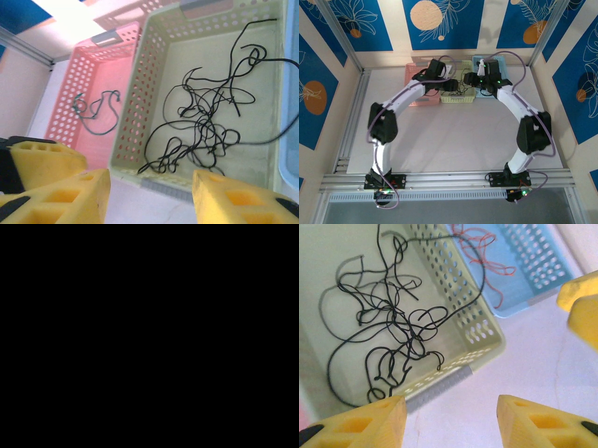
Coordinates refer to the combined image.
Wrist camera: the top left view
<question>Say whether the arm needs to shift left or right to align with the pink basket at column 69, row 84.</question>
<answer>Left</answer>
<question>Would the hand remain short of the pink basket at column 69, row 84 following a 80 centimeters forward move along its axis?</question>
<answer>No</answer>
